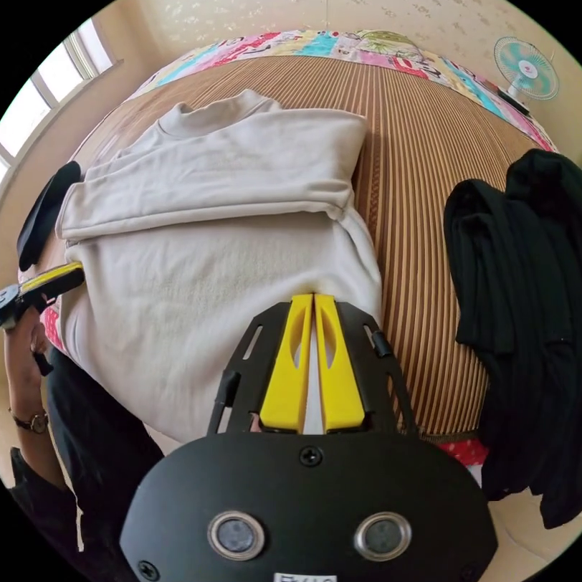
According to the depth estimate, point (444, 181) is 21.8 centimetres from the camera.
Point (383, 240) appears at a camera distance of 20.2 centimetres.
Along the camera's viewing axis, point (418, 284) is 18.6 centimetres out.
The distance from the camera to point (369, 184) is 22.5 centimetres.
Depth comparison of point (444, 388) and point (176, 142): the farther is point (176, 142).
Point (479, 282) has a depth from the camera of 15.9 centimetres.
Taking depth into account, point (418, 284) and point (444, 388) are 11.7 centimetres apart.
